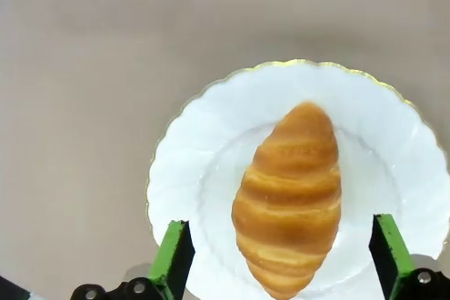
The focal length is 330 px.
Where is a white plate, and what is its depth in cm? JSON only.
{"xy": [386, 143], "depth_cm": 20.0}
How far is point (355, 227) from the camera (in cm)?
22.3
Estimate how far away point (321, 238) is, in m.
0.19
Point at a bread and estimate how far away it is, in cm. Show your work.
Location: (289, 193)
Endpoints: (242, 180), (339, 219)
Size in the image = √((339 − 242)² + (219 − 180)²) = 105 px
True size ≈ 6.5 cm
Distance from the camera = focal length × true size / size in the image = 330 × 6.5 / 105 = 20.4 cm
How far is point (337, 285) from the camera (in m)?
0.24
